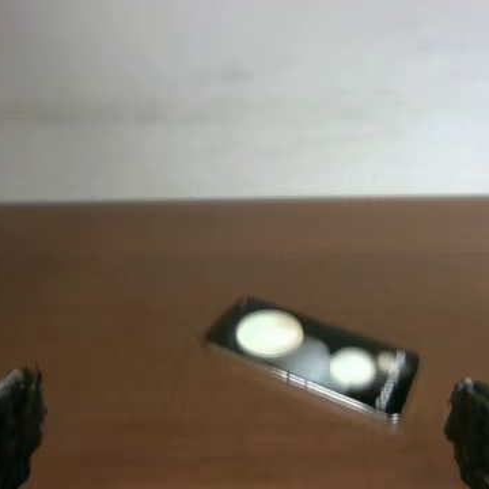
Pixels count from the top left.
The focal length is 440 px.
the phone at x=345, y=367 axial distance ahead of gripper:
0.199 meters
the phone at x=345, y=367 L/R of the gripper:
right
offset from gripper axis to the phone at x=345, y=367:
0.072 meters to the right and 0.167 meters down
